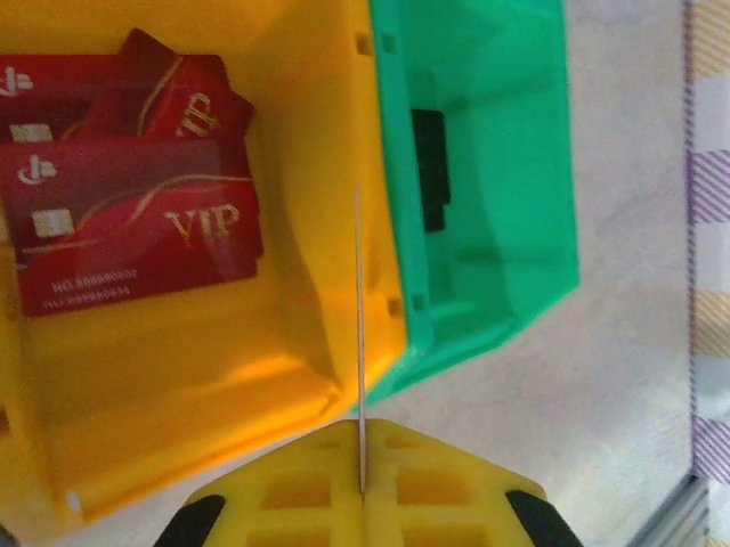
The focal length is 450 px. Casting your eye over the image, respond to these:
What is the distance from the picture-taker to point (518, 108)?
0.760ft

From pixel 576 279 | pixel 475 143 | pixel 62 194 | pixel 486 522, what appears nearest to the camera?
pixel 486 522

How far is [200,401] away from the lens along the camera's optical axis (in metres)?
0.18

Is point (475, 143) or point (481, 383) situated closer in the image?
point (475, 143)

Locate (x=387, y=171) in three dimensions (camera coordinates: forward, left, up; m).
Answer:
(0.157, -0.010, 0.036)

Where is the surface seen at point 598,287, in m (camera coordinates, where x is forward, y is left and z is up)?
(0.404, -0.218, -0.012)

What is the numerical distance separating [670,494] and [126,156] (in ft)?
2.20

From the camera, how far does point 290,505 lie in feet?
0.23

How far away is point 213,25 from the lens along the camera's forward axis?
0.18 meters

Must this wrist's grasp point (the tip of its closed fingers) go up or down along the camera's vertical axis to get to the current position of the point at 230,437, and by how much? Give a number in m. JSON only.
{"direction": "down", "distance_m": 0.023}

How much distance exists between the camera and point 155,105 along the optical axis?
0.17 metres

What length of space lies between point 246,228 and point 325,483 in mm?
144

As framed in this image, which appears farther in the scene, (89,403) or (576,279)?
(576,279)

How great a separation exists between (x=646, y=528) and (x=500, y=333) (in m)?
0.43

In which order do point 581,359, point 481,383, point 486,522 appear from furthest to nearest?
point 581,359 > point 481,383 > point 486,522

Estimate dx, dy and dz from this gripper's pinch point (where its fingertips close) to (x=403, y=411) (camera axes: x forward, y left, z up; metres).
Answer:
(0.177, -0.026, -0.047)

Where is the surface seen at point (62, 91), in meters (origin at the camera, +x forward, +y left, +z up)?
(0.156, 0.104, 0.064)

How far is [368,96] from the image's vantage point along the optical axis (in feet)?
0.49

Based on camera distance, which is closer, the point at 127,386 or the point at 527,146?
the point at 127,386

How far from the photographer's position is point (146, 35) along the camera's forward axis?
0.17 meters

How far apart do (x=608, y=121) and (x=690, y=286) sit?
1.067 ft

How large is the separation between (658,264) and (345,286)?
455 mm

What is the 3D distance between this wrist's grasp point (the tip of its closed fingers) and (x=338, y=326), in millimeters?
87

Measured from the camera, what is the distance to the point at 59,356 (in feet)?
0.53

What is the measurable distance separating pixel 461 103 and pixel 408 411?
0.18 meters

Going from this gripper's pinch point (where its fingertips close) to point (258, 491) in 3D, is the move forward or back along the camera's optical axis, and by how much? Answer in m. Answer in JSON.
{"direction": "back", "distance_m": 0.028}

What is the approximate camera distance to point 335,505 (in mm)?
60
